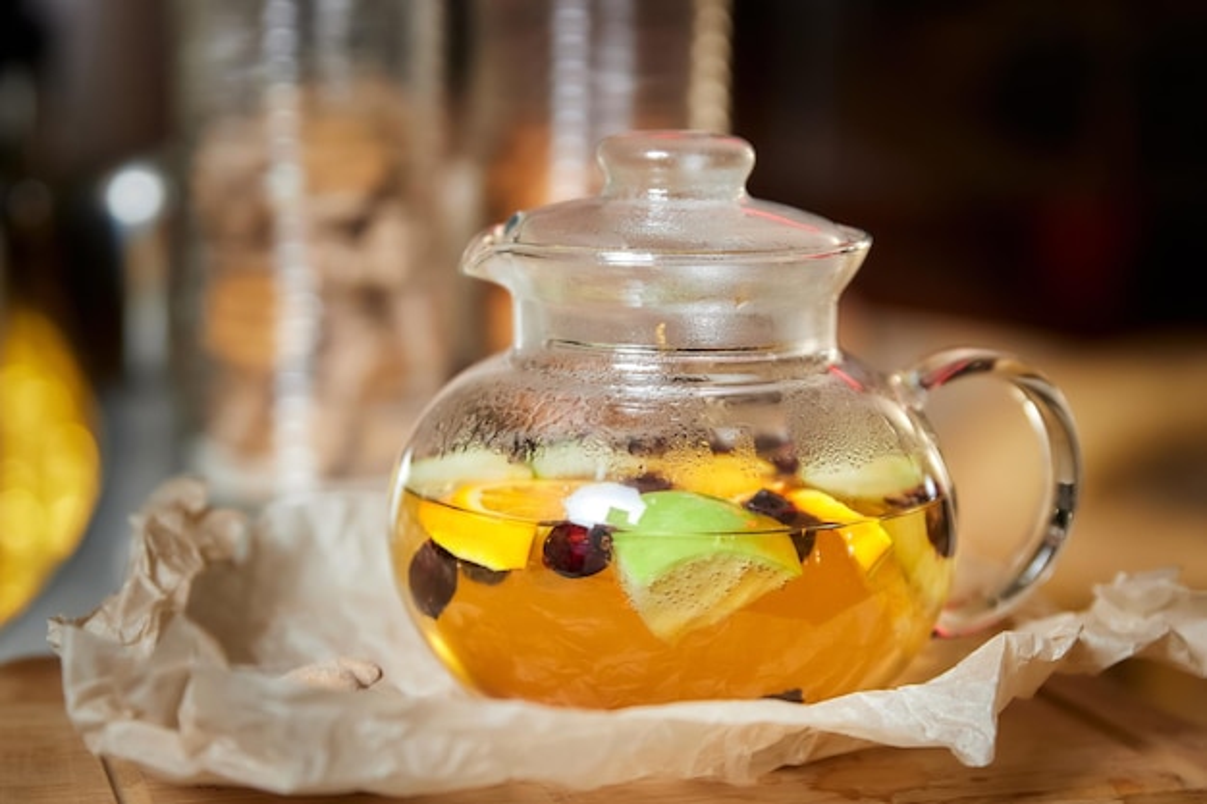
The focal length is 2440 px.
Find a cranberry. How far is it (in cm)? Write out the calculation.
Pixel: (432, 579)
Edges: (432, 617), (434, 542)
Size in the image = √((434 - 432)² + (617 - 542)²) = 75 px
Actual size ≈ 2.0 cm
Depth = focal length × actual size / size in the image = 2440 × 2.0 / 75 = 65.1 cm
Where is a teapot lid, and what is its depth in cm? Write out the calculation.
Pixel: (677, 205)
Edges: (519, 213), (870, 240)
Size in the image = √((870 - 519)² + (240 - 213)²) = 352 px
Actual size ≈ 9.4 cm
Depth = focal length × actual size / size in the image = 2440 × 9.4 / 352 = 65.2 cm
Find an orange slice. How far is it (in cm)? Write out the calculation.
Pixel: (494, 519)
Edges: (429, 535), (579, 484)
Size in the image = √((579 - 429)² + (535 - 484)²) = 158 px
Actual size ≈ 4.0 cm
Depth = focal length × actual size / size in the image = 2440 × 4.0 / 158 = 61.8 cm
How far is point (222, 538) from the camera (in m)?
0.721
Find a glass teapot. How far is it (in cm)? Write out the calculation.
Pixel: (693, 455)
Edges: (421, 421), (1069, 513)
Size in the image = √((1069 - 421)² + (513 - 421)²) = 654 px
Actual size ≈ 16.9 cm
Depth = focal length × actual size / size in the image = 2440 × 16.9 / 654 = 63.1 cm
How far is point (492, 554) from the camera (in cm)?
61.9
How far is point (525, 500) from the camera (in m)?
0.620
